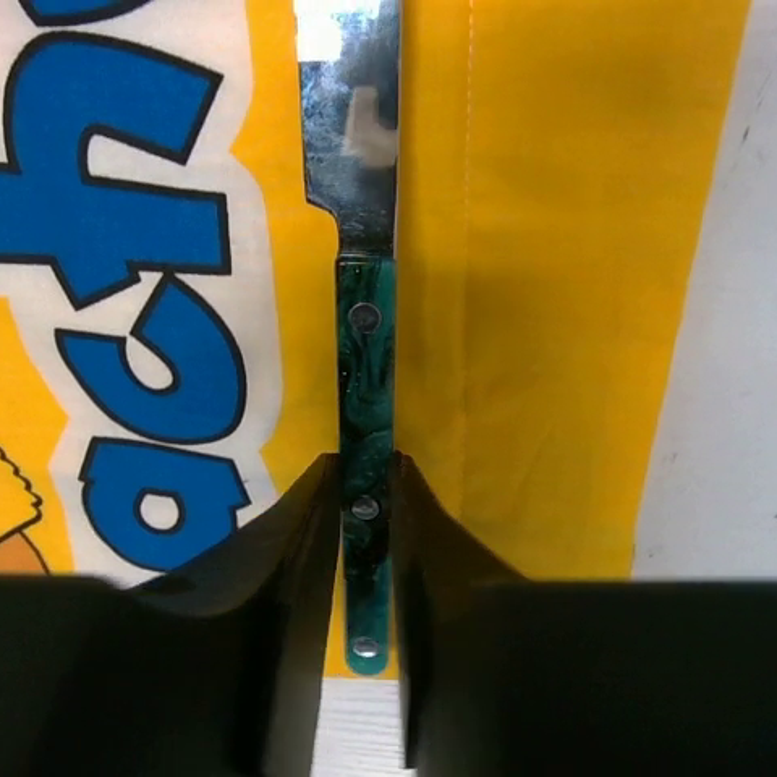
To line up with the cloth located at x=570, y=292, the gripper must shift right.
The separation between the fingertips and the knife located at x=365, y=340 measures 3.5 cm.
The axial distance from the jaws to the cloth located at x=570, y=292 is 2.2 cm.
